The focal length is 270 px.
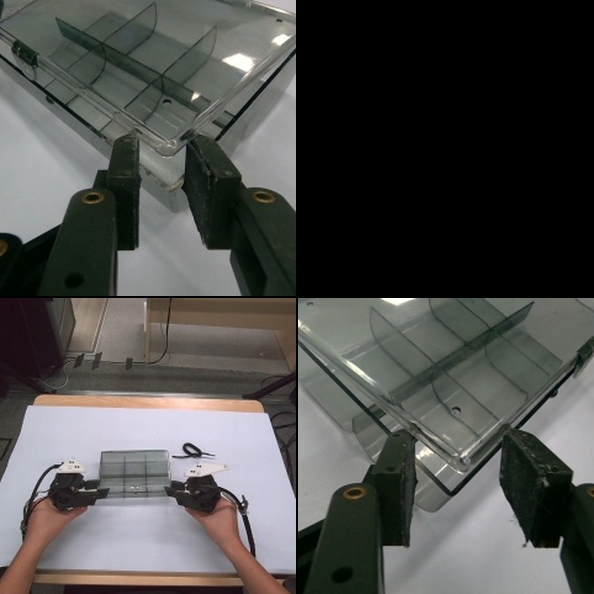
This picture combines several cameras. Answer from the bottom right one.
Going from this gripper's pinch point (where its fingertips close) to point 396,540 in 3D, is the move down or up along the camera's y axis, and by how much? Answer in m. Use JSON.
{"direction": "down", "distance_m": 0.026}

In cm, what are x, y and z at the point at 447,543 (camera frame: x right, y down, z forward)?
(0.1, 5.1, 14.2)

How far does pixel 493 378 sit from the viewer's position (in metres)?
0.20

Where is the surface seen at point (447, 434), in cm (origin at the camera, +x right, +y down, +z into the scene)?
(0.1, -0.7, 16.6)

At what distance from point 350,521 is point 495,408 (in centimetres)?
14.5

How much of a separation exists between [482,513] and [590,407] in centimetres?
13.3

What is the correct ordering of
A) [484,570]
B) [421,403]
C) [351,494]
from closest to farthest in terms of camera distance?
[351,494]
[484,570]
[421,403]

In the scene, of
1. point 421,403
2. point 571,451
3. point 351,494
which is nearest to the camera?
point 351,494

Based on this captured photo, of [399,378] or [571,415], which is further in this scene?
[571,415]

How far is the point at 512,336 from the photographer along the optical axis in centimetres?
22.5

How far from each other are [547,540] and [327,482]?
0.11m

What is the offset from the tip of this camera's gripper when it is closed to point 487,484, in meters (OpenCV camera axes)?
(0.021, 0.021, 0.052)

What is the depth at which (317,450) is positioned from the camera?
5.67 inches

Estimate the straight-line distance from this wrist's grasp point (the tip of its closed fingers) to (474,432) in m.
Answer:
0.06

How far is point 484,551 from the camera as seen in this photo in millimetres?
145

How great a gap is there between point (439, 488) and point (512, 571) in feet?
0.26

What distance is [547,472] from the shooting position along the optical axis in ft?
0.24

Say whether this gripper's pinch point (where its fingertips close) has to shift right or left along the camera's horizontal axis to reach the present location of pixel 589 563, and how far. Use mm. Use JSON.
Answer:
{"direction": "right", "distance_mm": 28}

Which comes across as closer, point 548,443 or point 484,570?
point 484,570

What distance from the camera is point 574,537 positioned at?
69 millimetres

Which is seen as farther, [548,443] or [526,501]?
[548,443]

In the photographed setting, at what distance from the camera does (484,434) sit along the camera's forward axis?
17.3 cm

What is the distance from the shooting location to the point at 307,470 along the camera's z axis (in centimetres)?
13.8

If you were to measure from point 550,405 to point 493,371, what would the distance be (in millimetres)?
51

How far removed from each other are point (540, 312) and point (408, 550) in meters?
0.20

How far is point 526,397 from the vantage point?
199mm

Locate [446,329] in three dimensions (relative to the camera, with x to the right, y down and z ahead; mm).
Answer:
(0, -92, 211)
